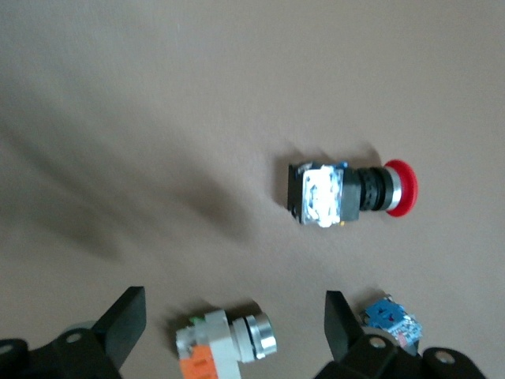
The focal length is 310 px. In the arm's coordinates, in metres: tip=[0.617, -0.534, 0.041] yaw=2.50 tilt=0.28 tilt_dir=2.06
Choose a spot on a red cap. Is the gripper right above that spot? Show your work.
Red cap: pixel (405, 173)
Where the gripper would land: (222, 271)
Error right in the picture ≈ 0.114 m
Error up in the picture ≈ 0.065 m
Picture right, in the arm's axes = (cos(yaw), sin(yaw)) = (cos(2.50), sin(2.50)) = (-0.801, 0.598)
Picture up, in the arm's axes = (-sin(yaw), cos(yaw)) = (-0.598, -0.801)
Move = error right * picture right + error up * picture up = 0.114 * (-0.801, 0.598) + 0.065 * (-0.598, -0.801) = (-0.130, 0.016) m
Goal = tip + move = (0.617, -0.534) + (-0.130, 0.016) = (0.487, -0.518) m
Distance to move = sqrt((-0.130)^2 + 0.016^2) = 0.131 m
Lined up (within 0.02 m)? 0.131 >= 0.02, so no
